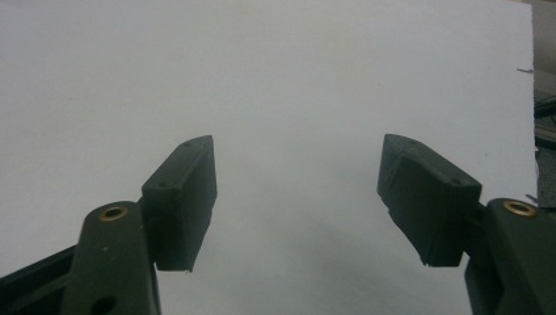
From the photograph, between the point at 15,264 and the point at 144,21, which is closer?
the point at 15,264

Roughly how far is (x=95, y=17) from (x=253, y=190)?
257 mm

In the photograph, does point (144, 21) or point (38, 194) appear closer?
point (38, 194)

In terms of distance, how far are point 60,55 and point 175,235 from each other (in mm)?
242

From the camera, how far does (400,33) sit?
25.4 cm

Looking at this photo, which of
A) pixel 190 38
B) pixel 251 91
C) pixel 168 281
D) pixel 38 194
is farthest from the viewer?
pixel 190 38

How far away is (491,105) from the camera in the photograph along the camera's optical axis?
193 millimetres

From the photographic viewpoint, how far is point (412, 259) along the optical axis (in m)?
0.127

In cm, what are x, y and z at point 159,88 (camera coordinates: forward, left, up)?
(20.3, 8.4, 5.0)

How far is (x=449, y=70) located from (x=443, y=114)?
0.183 feet

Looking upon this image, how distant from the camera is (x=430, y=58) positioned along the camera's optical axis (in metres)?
0.229

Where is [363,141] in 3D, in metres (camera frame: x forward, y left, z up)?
(0.172, -0.053, 0.010)

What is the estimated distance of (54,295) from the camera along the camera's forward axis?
59 millimetres

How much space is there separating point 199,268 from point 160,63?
0.551 feet

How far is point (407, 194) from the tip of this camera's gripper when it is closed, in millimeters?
40

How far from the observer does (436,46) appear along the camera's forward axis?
24.0cm

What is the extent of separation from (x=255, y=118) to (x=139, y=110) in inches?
3.05

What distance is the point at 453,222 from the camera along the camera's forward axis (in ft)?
0.240

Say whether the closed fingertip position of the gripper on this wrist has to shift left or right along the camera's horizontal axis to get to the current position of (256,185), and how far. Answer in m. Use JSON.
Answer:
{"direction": "left", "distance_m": 0.020}

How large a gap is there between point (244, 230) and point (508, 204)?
10.1cm

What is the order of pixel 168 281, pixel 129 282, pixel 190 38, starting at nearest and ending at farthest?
pixel 129 282, pixel 168 281, pixel 190 38

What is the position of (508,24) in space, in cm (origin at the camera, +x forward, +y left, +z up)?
(26.3, -21.5, 12.5)

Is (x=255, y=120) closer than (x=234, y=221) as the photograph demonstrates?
No

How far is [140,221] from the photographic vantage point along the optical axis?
0.066m

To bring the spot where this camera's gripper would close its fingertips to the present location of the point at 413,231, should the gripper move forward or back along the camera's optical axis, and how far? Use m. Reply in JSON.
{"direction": "back", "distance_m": 0.029}

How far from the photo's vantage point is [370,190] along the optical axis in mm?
150

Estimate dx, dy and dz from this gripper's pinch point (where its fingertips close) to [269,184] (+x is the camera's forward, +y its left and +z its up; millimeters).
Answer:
(39, 13, -6)
